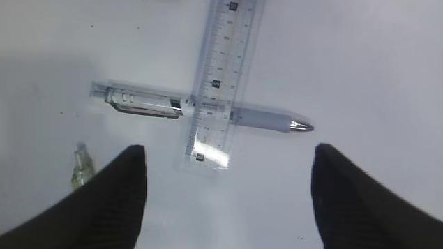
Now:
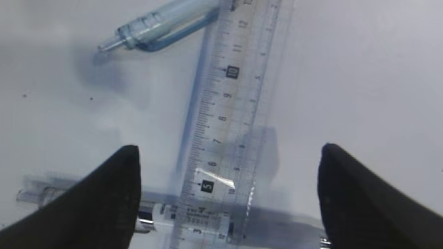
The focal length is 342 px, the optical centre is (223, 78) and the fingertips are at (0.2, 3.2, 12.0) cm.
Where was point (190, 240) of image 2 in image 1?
[205, 119]
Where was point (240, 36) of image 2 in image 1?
out of view
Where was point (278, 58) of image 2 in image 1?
out of view
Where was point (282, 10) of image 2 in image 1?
out of view
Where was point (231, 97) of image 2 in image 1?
[232, 23]
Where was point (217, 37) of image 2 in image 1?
out of view
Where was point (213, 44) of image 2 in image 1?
out of view
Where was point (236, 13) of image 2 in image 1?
out of view
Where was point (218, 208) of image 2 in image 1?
[223, 98]
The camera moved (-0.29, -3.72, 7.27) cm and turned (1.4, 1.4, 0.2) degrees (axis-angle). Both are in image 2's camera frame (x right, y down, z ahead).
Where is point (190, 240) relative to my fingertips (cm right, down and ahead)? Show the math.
Same point in image 1: (205, 119)
Lens distortion: small
Corrected for the turn = (205, 119) rotated by (-1.4, -1.4, -0.2) degrees = (197, 128)
Disparity in y = 128 - 240 = -112 px
Pixels from centre = 128 - 78 = 50 px
Depth = (focal length × move down - pixels from centre × move ahead) / disparity = (342 × (-3.72) - 50 × 7.27) / (-112) = (-1272.24 - 363.5) / (-112) = -1635.74 / (-112) = 14.6 cm
Right of the camera = (x - centre x) × depth / focal length = (190 - 223) × 14.6 / 342 = -1.4 cm
Down from the camera = (y - centre y) × depth / focal length = (240 - 78) × 14.6 / 342 = 6.9 cm
Offset = (right, down, depth) - fingertips = (-1.4, 6.9, 14.6) - (0.2, 3.2, 12.0) = (-1.6, 3.7, 2.6) cm
Between the fingers? no
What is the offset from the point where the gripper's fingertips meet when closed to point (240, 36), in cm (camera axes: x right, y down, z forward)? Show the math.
Same point in image 1: out of view, so can't triangulate
Estimated depth ≈ 14.2 cm
Right of the camera = (x - centre x) × depth / focal length = (240 - 223) × 14.2 / 342 = 0.7 cm
Down from the camera = (y - centre y) × depth / focal length = (36 - 78) × 14.2 / 342 = -1.7 cm
Offset = (right, down, depth) - fingertips = (0.7, -1.7, 14.2) - (0.2, 3.2, 12.0) = (0.5, -4.9, 2.2) cm
Between the fingers? no
